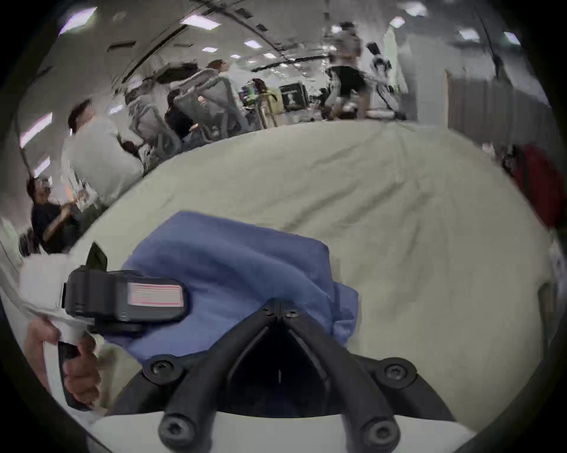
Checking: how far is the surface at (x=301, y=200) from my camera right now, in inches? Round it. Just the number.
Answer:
10
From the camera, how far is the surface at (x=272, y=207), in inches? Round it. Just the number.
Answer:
10
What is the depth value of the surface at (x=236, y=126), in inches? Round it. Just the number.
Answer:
48
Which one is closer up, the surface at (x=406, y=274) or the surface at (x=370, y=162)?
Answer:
surface at (x=406, y=274)
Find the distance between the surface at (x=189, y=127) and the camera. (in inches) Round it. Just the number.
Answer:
53
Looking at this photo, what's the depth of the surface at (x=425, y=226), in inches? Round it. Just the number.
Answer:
6
